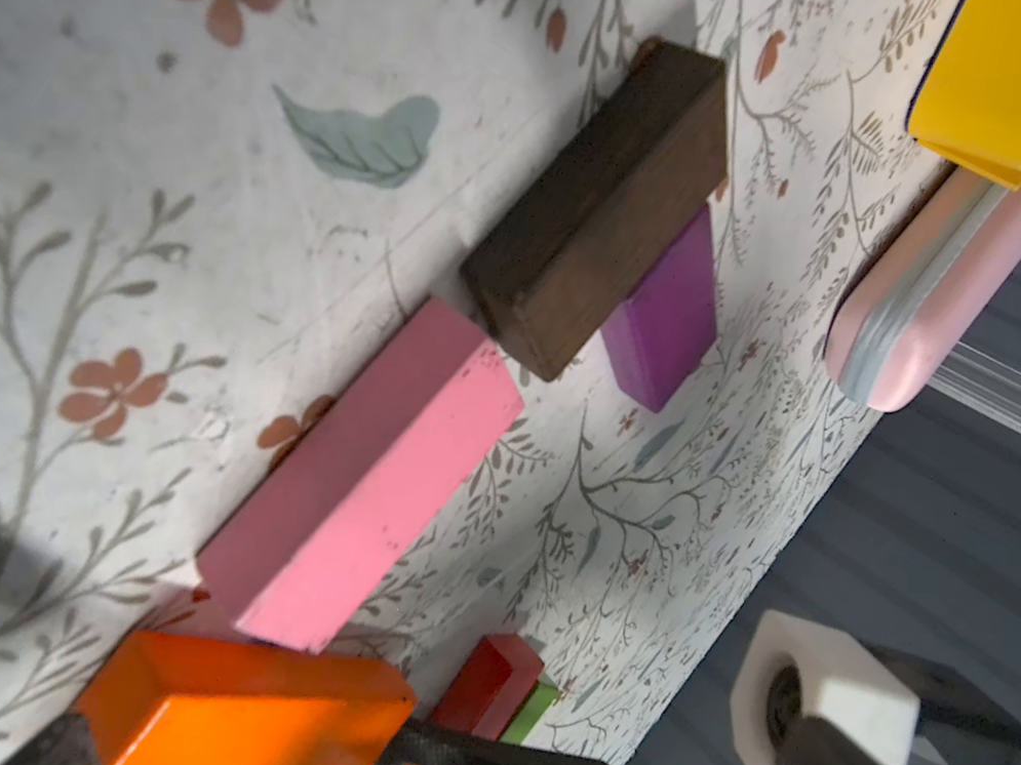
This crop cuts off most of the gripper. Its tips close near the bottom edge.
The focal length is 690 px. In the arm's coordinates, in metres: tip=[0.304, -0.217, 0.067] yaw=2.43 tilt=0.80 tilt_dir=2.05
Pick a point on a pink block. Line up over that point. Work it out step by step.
Pink block: at (299, 555)
Spot straight below the gripper: (300, 581)
Error right in the picture: about 0.000 m
Error up in the picture: about 0.006 m
Picture right, in the arm's axes = (cos(yaw), sin(yaw)) = (cos(2.43), sin(2.43)) = (-0.757, 0.653)
Picture up, in the arm's axes = (-sin(yaw), cos(yaw)) = (-0.653, -0.757)
Move = error right * picture right + error up * picture up = 0.000 * (-0.757, 0.653) + 0.006 * (-0.653, -0.757) = (-0.004, -0.005) m
Goal = tip + move = (0.304, -0.217) + (-0.004, -0.005) = (0.300, -0.222) m
Length of the move = sqrt((-0.004)^2 + (-0.005)^2) = 0.006 m
Lined up before the move (within 0.02 m)? 0.006 < 0.02, so yes
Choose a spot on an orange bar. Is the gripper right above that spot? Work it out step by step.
Orange bar: at (231, 730)
Spot straight below the gripper: (300, 581)
Error right in the picture: about -0.019 m
Error up in the picture: about -0.027 m
Picture right, in the arm's axes = (cos(yaw), sin(yaw)) = (cos(2.43), sin(2.43)) = (-0.757, 0.653)
Picture up, in the arm's axes = (-sin(yaw), cos(yaw)) = (-0.653, -0.757)
Move = error right * picture right + error up * picture up = -0.019 * (-0.757, 0.653) + (-0.027) * (-0.653, -0.757) = (0.032, 0.008) m
Goal = tip + move = (0.304, -0.217) + (0.032, 0.008) = (0.336, -0.209) m
Length of the move = sqrt(0.032^2 + 0.008^2) = 0.033 m
Lined up (within 0.02 m)? 0.033 >= 0.02, so no
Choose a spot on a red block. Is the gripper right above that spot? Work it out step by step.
Red block: at (497, 679)
Spot straight below the gripper: (300, 581)
Error right in the picture: about 0.057 m
Error up in the picture: about -0.121 m
Picture right, in the arm's axes = (cos(yaw), sin(yaw)) = (cos(2.43), sin(2.43)) = (-0.757, 0.653)
Picture up, in the arm's axes = (-sin(yaw), cos(yaw)) = (-0.653, -0.757)
Move = error right * picture right + error up * picture up = 0.057 * (-0.757, 0.653) + (-0.121) * (-0.653, -0.757) = (0.036, 0.129) m
Goal = tip + move = (0.304, -0.217) + (0.036, 0.129) = (0.340, -0.088) m
Length of the move = sqrt(0.036^2 + 0.129^2) = 0.134 m
Lined up (within 0.02 m)? 0.134 >= 0.02, so no
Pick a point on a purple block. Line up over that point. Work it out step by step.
Purple block: at (662, 328)
Spot straight below the gripper: (300, 581)
Error right in the picture: about 0.102 m
Error up in the picture: about -0.005 m (as if seen from straight overhead; perspective puts the point's pixel above the landing spot)
Picture right, in the arm's axes = (cos(yaw), sin(yaw)) = (cos(2.43), sin(2.43)) = (-0.757, 0.653)
Picture up, in the arm's axes = (-sin(yaw), cos(yaw)) = (-0.653, -0.757)
Move = error right * picture right + error up * picture up = 0.102 * (-0.757, 0.653) + (-0.005) * (-0.653, -0.757) = (-0.074, 0.070) m
Goal = tip + move = (0.304, -0.217) + (-0.074, 0.070) = (0.230, -0.147) m
Length of the move = sqrt((-0.074)^2 + 0.070^2) = 0.102 m
Lined up before the move (within 0.02 m)? 0.102 >= 0.02, so no
